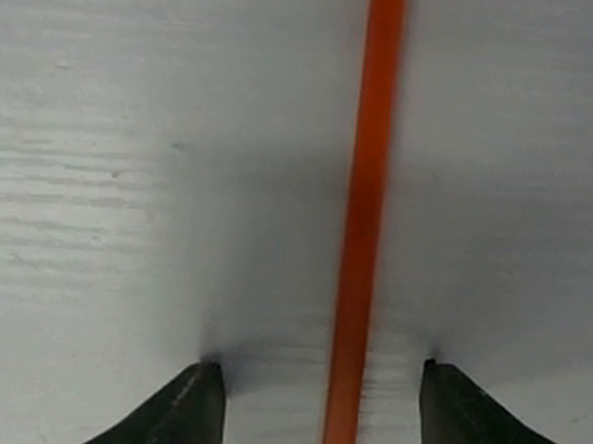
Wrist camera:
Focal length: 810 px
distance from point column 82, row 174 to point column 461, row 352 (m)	0.072
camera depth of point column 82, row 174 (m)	0.128
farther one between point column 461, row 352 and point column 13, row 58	point column 461, row 352
